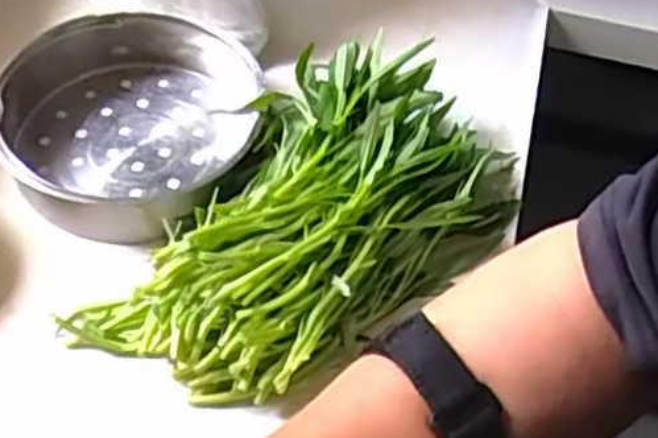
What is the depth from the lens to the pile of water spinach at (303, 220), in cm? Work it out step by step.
Opposite edges: (428, 39), (116, 355)
Real size across the view ≈ 33.7 cm
Size in pixels = √((428 − 116)² + (355 − 39)²) = 444 px
Focal length ≈ 870 px
Distance from the camera = focal length × real size ÷ size in pixels = 870 × 33.7 ÷ 444 = 66.0 cm
